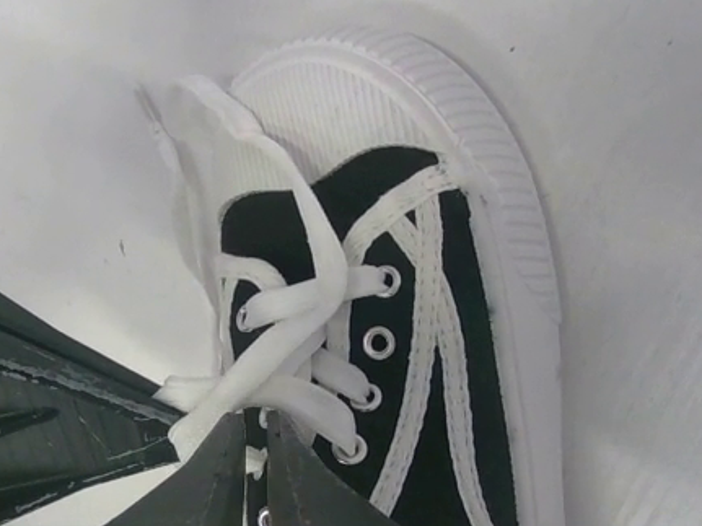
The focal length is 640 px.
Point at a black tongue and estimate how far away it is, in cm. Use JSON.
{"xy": [264, 230], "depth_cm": 18.9}
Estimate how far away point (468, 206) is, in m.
0.159
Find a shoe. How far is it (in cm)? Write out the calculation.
Pixel: (362, 222)
Edges: (173, 403), (554, 274)
Apparent span = sqrt((554 - 173)^2 + (403 - 274)^2) = 402 px
Real span: about 10.7 cm
Distance from the camera = focal length * real span / apparent span = 640 * 10.7 / 402 = 17.0 cm
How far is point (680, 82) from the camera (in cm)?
15.7
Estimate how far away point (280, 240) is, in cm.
18.5
